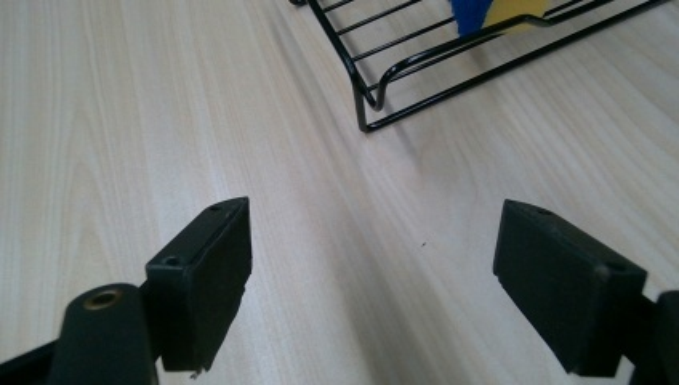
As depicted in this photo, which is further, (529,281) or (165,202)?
(165,202)

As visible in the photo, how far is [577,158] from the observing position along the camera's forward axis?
16.0cm

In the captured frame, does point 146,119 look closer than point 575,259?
No

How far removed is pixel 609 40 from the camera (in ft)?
0.595

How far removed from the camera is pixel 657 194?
0.149 meters

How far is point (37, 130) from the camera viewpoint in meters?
0.210

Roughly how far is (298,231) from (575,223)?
0.400ft

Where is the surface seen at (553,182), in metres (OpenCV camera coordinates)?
(0.097, -0.005, 0.157)

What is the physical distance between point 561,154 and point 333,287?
122mm

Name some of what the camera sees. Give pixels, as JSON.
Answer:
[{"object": "sponge", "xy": [490, 15]}]

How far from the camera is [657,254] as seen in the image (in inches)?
5.52

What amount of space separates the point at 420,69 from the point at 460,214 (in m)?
0.084

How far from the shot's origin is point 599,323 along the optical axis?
0.065 metres

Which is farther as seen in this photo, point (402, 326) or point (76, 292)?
point (76, 292)

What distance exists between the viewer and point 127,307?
60 mm

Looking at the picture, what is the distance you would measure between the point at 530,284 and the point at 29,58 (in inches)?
12.60

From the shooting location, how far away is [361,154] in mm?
175

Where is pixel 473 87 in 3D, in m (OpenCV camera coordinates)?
(0.070, -0.055, 0.181)
